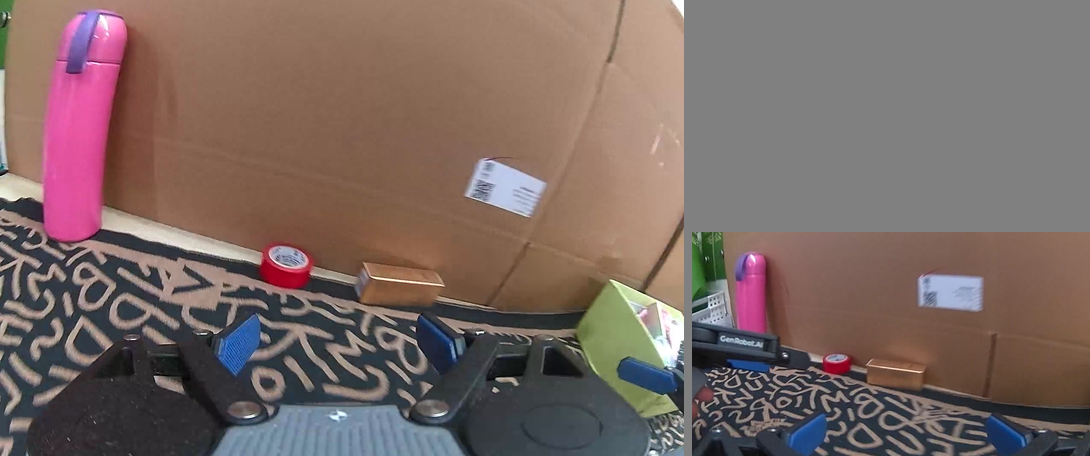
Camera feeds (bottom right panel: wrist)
**Question:** Find the true width of the gold box @ 895,373. Measure in m.
**Answer:** The gold box @ 895,373 measures 0.039 m across.

**Question:** Estimate the true distance between the white basket @ 710,308 and the gold box @ 895,373. Measure in m.
**Answer:** The direct distance between the white basket @ 710,308 and the gold box @ 895,373 works out to 0.630 m.

**Question:** wondering how long the gold box @ 895,373 is
Measure in m.
**Answer:** Measured end to end, the gold box @ 895,373 is approximately 0.083 m.

**Question:** Which is nearer to the camera, would you say: the white basket @ 710,308 or the gold box @ 895,373?
**Answer:** Looking at the white basket @ 710,308 and the gold box @ 895,373, what sits nearer the lens is the gold box.

